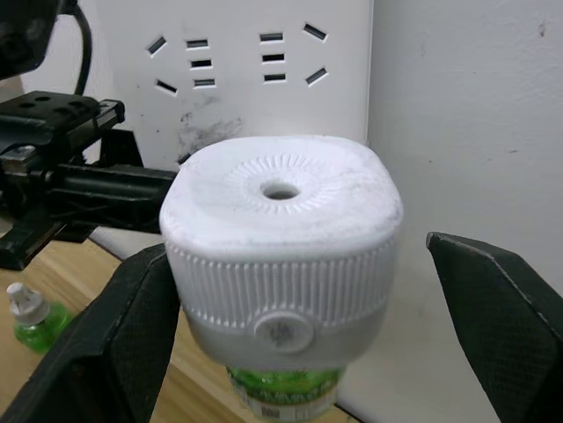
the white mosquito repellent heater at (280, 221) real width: 4.9 cm
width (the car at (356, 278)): Not found
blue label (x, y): Not in the image
